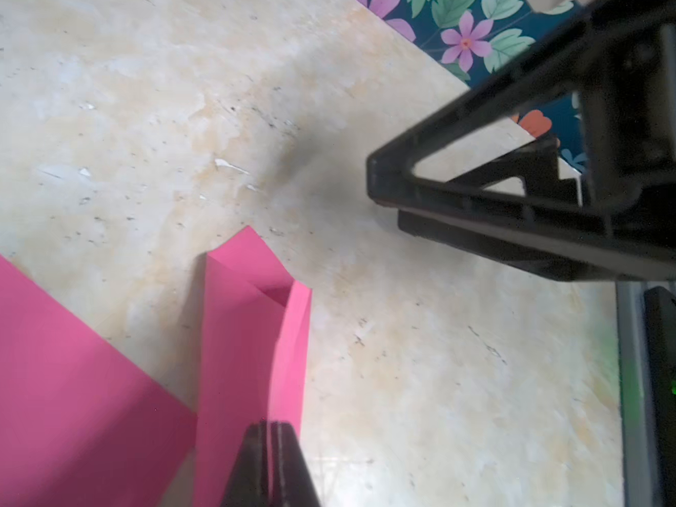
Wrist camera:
- How far does point (357,100) lie from the point of view of this shot?
- ~296 millimetres
- Given point (666,499) and point (572,333), return the one closer to the camera.
- Point (666,499)
- 400 millimetres: is point (335,316) farther than that from the camera? Yes or no?
- No
